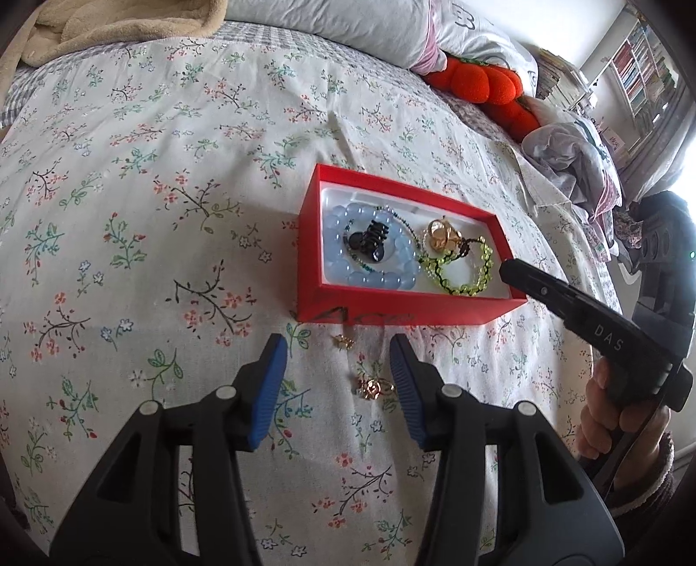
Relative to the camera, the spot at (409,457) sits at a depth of 150 mm.
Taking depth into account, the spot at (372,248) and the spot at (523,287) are 109 mm apart.
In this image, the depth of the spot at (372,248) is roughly 165 mm.
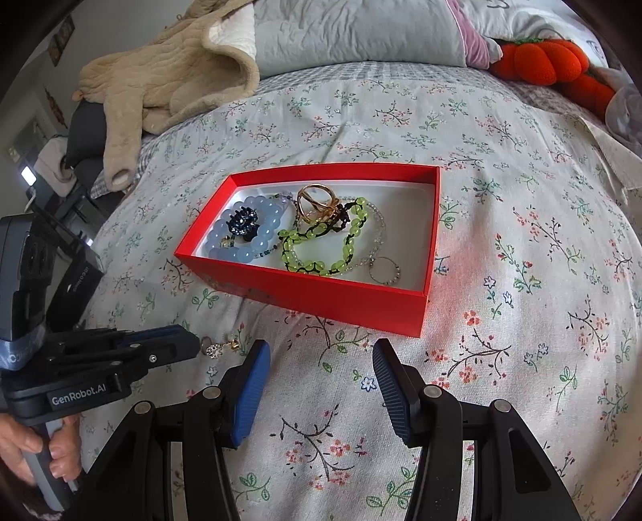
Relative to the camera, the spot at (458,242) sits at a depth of 170 mm.
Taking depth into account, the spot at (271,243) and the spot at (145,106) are 1018 mm apart.
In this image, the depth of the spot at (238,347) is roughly 177 mm.
